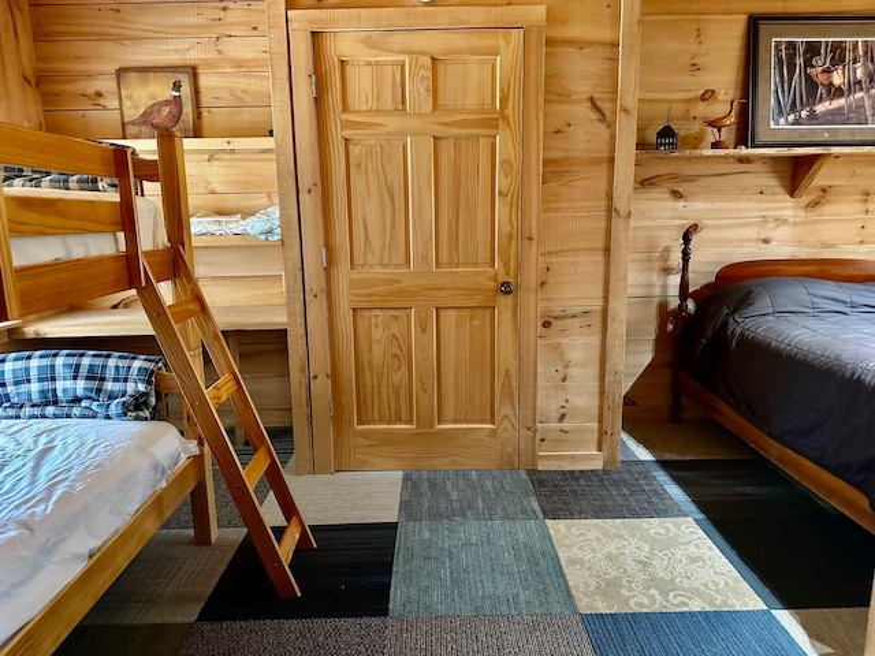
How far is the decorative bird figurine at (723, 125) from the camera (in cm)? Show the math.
Opposite edges: (732, 99), (714, 149)
Actual span ~ 27.8 cm
Span in pixels = sqrt((732 - 714)**2 + (149 - 99)**2) = 53 px
Focal length ~ 600 px
Depth = focal length * actual span / span in pixels = 600 * 27.8 / 53 = 314.7 cm
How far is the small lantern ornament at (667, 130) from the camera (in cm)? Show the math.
Opposite edges: (668, 109), (668, 151)
Actual span ~ 21.5 cm
Span in pixels = 151 - 109 = 42 px
Depth = focal length * actual span / span in pixels = 600 * 21.5 / 42 = 307.1 cm
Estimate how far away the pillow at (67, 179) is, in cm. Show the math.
Opposite edges: (2, 176), (117, 183)
Actual span ~ 32.9 cm
Span in pixels = sqrt((117 - 2)**2 + (183 - 176)**2) = 115 px
Depth = focal length * actual span / span in pixels = 600 * 32.9 / 115 = 171.7 cm
